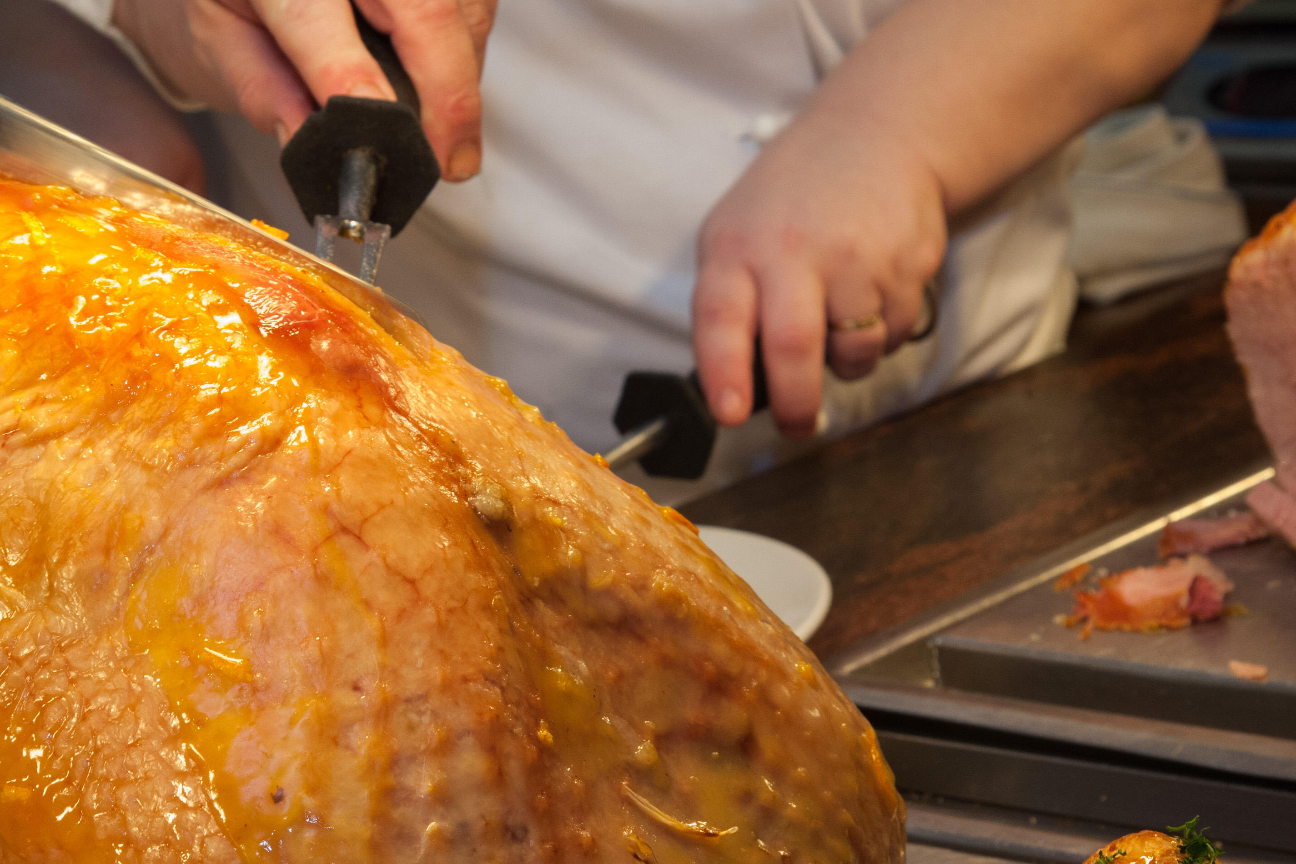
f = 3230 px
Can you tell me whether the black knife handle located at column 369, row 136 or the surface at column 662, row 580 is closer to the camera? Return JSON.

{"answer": "surface at column 662, row 580"}

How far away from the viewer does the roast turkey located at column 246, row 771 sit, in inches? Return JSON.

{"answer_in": 31.9}

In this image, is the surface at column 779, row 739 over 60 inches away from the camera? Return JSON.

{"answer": false}

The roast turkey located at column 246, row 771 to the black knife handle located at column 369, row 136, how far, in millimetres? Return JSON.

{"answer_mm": 359}

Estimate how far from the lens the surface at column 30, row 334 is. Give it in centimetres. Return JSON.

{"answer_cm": 87.4}

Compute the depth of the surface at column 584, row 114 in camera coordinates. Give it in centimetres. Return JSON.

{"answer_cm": 164.6}

